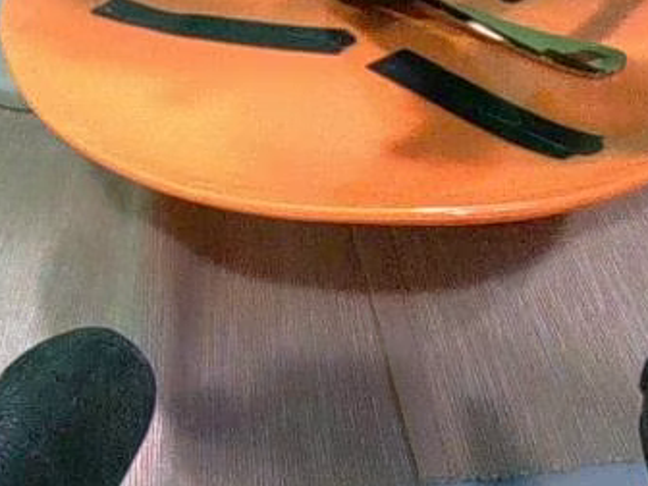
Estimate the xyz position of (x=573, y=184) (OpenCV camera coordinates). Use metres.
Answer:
(0.059, -0.014, 0.188)

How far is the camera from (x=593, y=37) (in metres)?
0.26

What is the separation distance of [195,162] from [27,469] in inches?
6.02

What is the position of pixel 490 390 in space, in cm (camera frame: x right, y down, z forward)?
(4.8, 4.3, 22.5)

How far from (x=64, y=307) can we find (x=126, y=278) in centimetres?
2.3

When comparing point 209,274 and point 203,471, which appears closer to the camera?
point 203,471

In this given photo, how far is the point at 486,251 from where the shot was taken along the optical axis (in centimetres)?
26.6

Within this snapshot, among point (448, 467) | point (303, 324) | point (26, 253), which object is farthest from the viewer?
point (26, 253)

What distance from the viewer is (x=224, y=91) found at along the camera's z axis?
0.820 ft

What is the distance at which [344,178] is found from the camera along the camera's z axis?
209 mm

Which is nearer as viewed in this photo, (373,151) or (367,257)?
(373,151)

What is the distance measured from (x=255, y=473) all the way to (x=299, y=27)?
0.500 feet

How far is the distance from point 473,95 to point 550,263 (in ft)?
0.20

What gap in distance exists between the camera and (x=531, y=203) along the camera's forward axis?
178 mm

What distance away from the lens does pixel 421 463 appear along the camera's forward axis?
8.25 inches

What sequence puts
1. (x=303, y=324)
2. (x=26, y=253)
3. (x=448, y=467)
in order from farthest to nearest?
1. (x=26, y=253)
2. (x=303, y=324)
3. (x=448, y=467)

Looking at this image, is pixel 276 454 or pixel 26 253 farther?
pixel 26 253

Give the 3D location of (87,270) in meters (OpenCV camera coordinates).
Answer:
(-0.083, 0.010, 0.276)

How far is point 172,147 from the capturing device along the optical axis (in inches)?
8.71

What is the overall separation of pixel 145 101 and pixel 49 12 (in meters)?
0.06

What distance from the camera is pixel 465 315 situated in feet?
0.81

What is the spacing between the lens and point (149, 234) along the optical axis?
0.938 ft

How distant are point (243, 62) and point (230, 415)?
4.53 inches
